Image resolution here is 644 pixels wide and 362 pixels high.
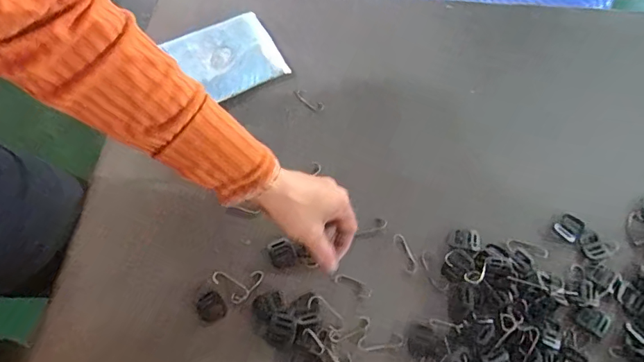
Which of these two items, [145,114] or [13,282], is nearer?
[145,114]

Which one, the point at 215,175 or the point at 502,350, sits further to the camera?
the point at 502,350

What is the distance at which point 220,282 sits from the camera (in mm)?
479

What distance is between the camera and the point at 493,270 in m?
0.483

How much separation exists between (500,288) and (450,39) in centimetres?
37.7

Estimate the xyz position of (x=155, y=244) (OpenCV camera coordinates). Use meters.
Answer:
(-0.178, 0.068, 0.498)

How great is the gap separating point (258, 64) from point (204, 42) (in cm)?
8.0

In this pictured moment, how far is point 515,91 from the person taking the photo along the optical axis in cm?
69.8

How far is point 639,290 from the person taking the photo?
0.483 m

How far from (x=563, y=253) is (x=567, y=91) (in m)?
0.300

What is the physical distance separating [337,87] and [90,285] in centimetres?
37.3

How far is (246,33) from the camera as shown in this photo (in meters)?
0.606

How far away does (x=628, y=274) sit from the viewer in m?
0.493

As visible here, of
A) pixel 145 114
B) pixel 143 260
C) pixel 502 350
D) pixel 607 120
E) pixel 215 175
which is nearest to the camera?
pixel 145 114

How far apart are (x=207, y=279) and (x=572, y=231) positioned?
40.0 centimetres

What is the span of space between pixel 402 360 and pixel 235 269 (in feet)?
0.624

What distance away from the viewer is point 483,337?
44.9 centimetres

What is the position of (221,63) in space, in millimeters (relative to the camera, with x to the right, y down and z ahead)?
(-127, -148, 583)

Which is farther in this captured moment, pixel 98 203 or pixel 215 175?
pixel 98 203

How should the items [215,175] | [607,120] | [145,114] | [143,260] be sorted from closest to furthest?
[145,114] < [215,175] < [143,260] < [607,120]

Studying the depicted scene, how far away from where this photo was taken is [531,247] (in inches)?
19.97

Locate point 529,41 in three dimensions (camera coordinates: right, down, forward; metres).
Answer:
(0.301, -0.203, 0.675)

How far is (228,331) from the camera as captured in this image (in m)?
0.454
